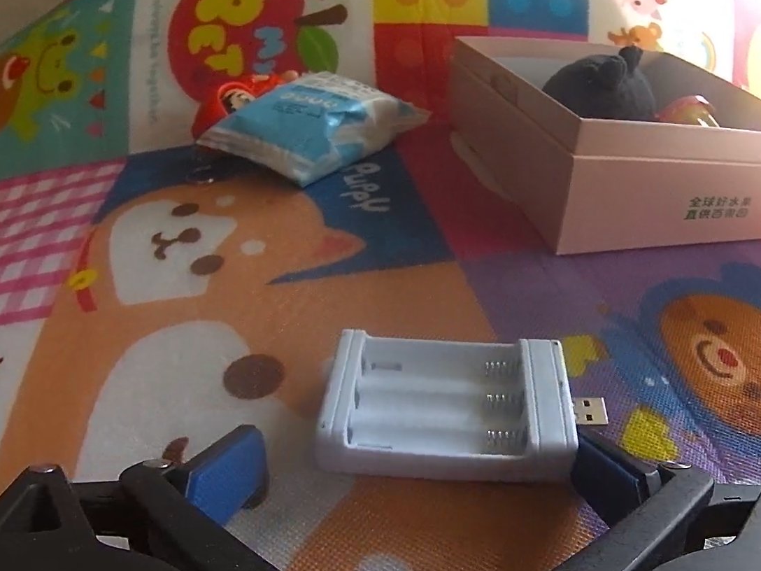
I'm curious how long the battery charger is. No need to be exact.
8 centimeters.
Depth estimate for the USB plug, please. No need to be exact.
17 centimeters.
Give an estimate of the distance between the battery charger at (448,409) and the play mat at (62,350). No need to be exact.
17 centimeters.
